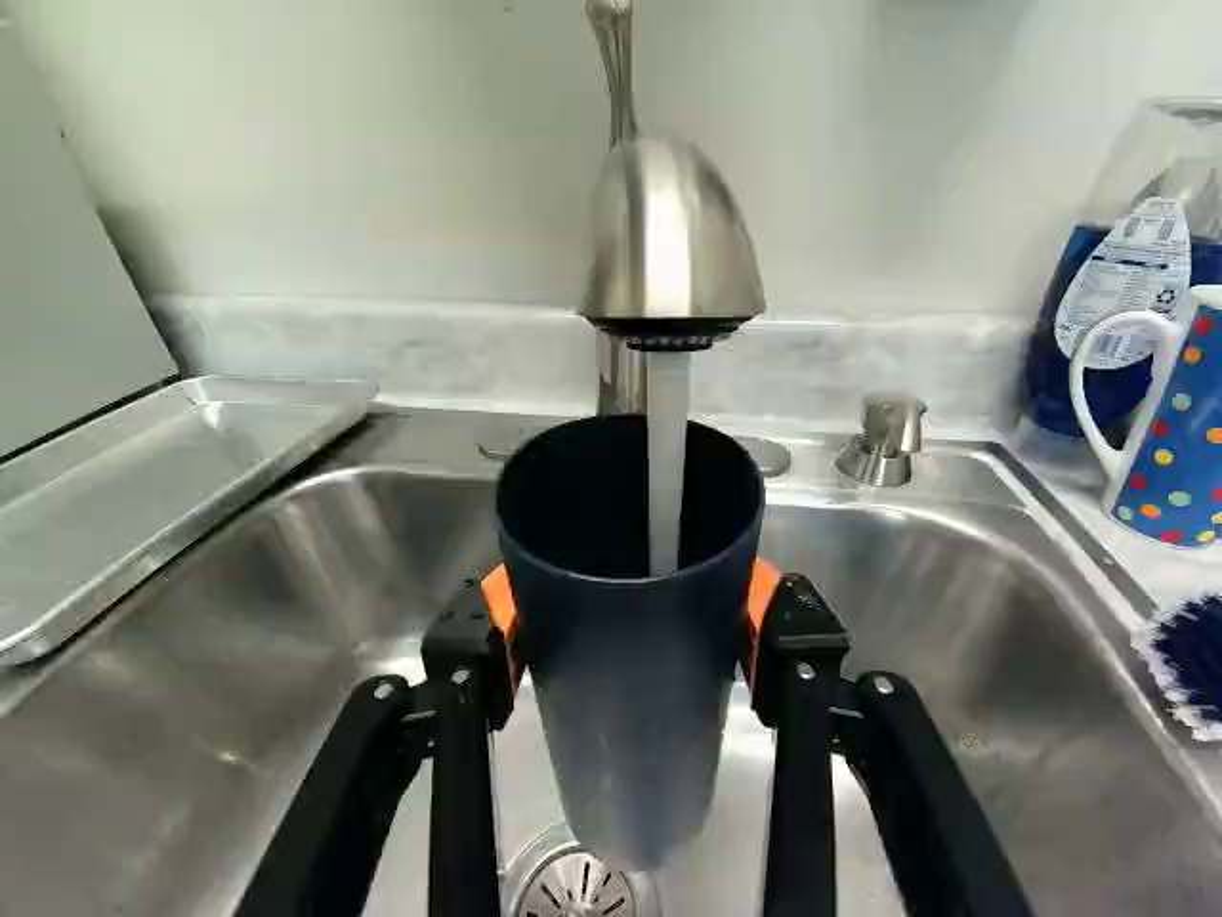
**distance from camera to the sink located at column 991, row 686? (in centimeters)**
about 28.8 centimeters

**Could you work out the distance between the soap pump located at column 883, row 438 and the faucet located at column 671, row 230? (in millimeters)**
about 281 millimeters

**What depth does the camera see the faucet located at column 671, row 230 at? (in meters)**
about 0.116 meters

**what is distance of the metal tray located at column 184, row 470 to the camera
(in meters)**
about 0.363 meters

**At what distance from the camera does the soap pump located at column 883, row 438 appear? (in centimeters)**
about 33.3 centimeters

